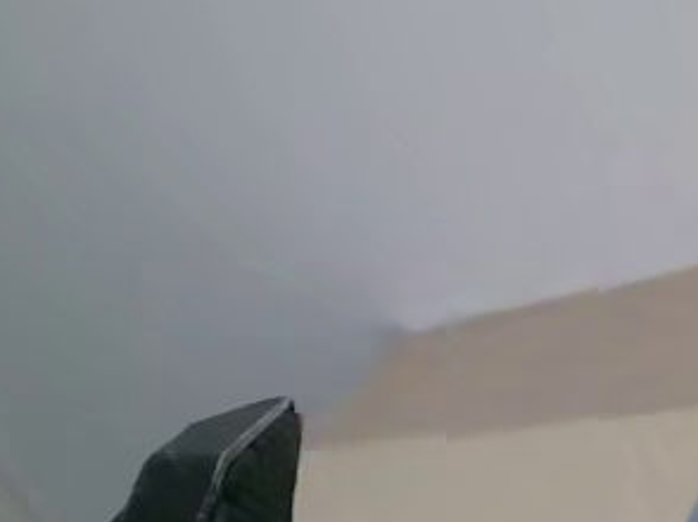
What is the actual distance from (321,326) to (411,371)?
145 millimetres

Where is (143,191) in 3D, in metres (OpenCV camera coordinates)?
(-0.195, -0.064, 0.936)

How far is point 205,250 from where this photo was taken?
931 mm

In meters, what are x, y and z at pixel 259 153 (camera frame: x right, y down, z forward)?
(-0.076, -0.092, 0.848)

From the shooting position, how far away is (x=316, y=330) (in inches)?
35.77

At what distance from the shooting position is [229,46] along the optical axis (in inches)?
32.34

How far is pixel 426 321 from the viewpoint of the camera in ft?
2.737

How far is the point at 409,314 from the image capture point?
841 millimetres

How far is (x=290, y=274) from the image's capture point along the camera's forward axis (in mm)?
890

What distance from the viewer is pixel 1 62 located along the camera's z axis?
3.128 ft

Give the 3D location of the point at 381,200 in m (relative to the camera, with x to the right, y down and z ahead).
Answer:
(0.028, -0.049, 0.804)

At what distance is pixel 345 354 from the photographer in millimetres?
904

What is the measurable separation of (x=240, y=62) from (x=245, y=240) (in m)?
0.165

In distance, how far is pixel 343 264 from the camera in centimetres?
85.4
